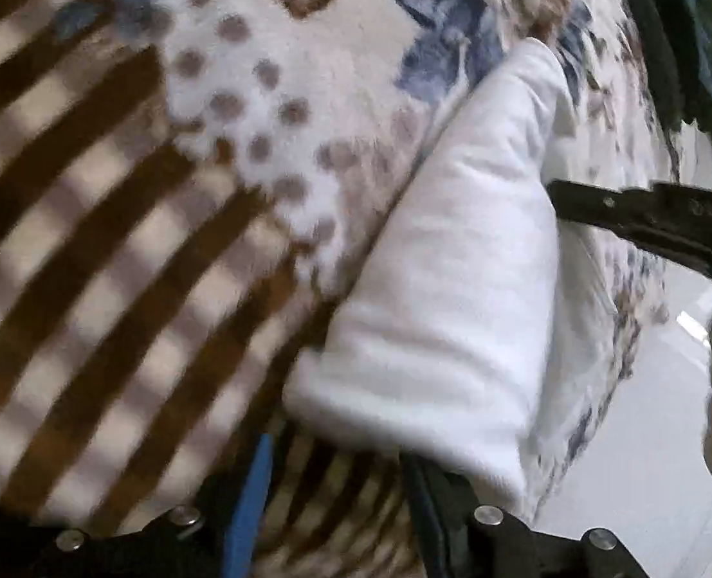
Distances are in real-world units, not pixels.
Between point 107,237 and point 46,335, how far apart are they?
0.032m

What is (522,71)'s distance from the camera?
15.9 centimetres

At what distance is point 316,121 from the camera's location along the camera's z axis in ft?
0.418

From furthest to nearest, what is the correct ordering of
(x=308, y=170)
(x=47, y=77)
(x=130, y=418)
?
1. (x=308, y=170)
2. (x=130, y=418)
3. (x=47, y=77)

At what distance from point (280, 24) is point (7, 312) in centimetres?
12.0

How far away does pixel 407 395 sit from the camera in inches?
4.48

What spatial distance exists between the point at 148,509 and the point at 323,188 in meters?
0.128

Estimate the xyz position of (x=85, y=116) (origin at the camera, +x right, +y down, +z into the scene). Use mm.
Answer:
(-71, -49, 81)

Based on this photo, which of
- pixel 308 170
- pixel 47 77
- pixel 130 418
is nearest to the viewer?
pixel 47 77

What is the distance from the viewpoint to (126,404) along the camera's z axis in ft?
0.328

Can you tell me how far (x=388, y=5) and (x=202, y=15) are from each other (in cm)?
7.7

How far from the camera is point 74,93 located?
7.7 cm

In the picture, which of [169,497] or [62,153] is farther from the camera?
[169,497]

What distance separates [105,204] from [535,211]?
15.4 cm

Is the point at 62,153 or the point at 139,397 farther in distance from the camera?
the point at 139,397

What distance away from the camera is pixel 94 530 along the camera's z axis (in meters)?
0.092

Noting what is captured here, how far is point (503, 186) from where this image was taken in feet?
0.475

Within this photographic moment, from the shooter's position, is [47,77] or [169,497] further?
[169,497]

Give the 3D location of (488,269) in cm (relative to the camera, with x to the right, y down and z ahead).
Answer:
(4.6, -0.8, 13.2)

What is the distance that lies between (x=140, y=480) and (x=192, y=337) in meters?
0.052

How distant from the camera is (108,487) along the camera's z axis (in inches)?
3.78

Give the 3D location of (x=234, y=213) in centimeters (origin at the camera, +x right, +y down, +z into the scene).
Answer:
(-3.7, -2.4, 11.6)

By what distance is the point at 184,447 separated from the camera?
114 mm
